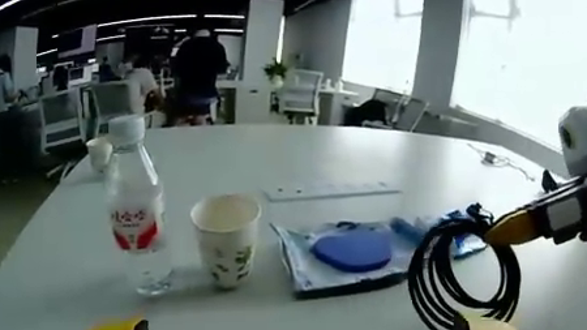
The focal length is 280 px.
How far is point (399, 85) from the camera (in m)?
3.109
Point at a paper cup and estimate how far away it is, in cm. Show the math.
Position in the image: (223, 221)
Edge pixels: (225, 196), (225, 288)
Apparent size = 288 - 196 = 92 px
Real size: about 9.8 cm
Depth = focal length * real size / apparent size = 280 * 9.8 / 92 = 29.8 cm
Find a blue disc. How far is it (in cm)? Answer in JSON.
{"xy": [351, 251], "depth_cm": 33.8}
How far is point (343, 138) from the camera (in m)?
0.912
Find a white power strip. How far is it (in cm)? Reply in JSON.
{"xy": [320, 189], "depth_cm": 52.2}
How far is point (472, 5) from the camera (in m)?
1.802
